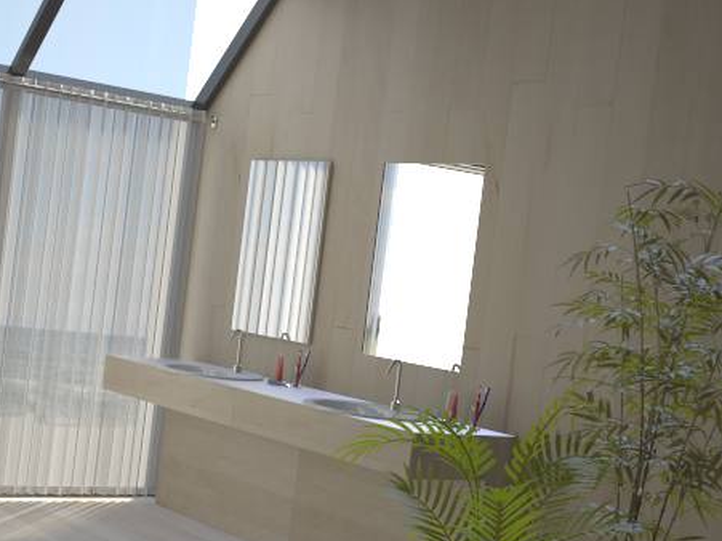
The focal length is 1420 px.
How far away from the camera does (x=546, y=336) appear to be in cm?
555

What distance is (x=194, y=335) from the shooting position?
7.53 m

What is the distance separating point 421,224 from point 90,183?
75.3 inches

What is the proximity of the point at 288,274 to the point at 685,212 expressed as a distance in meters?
2.89

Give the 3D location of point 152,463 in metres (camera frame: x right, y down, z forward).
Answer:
(-1.11, 1.03, 7.51)

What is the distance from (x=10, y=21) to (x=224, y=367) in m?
10.8

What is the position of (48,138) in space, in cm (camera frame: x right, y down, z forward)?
(-156, -66, 699)

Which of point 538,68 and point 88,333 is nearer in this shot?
point 538,68

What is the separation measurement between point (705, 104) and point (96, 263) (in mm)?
3342

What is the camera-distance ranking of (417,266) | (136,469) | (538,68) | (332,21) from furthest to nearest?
(136,469) → (332,21) → (417,266) → (538,68)

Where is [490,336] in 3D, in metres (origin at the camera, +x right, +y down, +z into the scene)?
(0.52, 0.27, 5.79)

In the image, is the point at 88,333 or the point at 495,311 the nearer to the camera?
the point at 495,311

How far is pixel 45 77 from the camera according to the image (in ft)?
23.2

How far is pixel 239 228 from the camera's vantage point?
23.9 ft

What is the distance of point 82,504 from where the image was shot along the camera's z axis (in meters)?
7.12

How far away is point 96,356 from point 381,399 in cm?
173

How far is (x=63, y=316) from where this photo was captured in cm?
709

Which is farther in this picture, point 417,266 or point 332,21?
point 332,21

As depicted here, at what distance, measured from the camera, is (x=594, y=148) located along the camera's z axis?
5.46 m

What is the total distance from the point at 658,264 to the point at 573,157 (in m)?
1.30

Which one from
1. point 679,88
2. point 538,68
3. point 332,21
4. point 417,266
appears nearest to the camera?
point 679,88

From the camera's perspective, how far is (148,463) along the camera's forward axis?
7.45m

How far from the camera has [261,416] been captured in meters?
6.06
